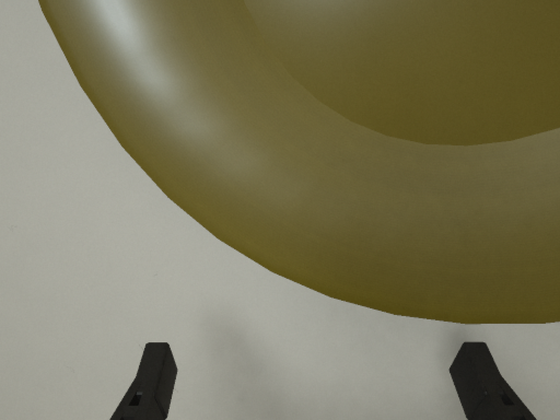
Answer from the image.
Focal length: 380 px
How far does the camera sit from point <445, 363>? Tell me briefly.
Estimated at 13.8 cm.
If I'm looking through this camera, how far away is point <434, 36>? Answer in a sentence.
Its depth is about 9.4 cm.
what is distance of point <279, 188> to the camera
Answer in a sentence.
It's roughly 10.9 cm from the lens.
